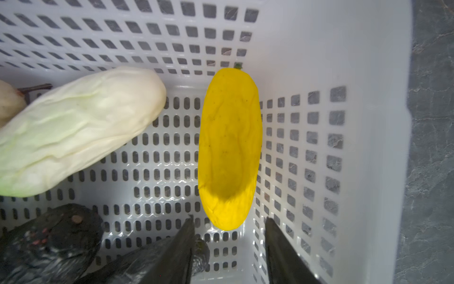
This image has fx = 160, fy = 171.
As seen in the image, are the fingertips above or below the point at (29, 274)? Above
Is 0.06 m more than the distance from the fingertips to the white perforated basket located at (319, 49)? No
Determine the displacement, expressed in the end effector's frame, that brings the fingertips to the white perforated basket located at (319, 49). Right by 0.043 m, up by 0.088 m, forward by 0.021 m
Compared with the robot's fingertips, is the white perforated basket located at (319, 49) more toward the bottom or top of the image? Top
